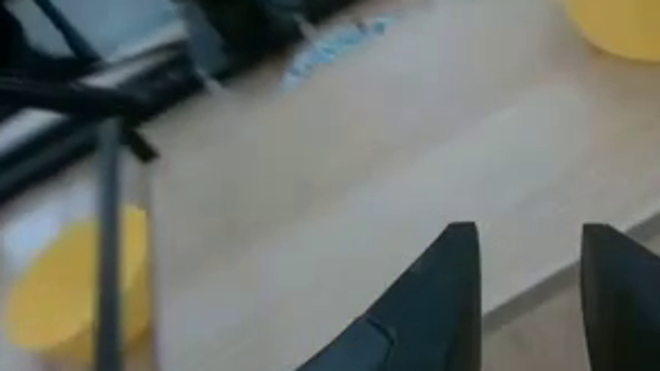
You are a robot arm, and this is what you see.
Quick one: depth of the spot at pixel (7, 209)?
78.4 cm

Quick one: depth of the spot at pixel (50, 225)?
72.3 cm

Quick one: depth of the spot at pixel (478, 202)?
28.9 cm

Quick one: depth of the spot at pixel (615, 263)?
8.6 cm

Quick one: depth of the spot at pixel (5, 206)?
78.6 cm

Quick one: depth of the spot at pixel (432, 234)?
29.0 cm

